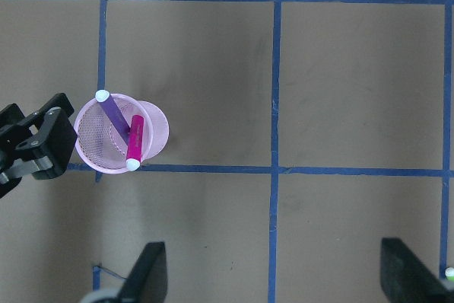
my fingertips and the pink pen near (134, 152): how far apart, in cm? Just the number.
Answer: 25.6
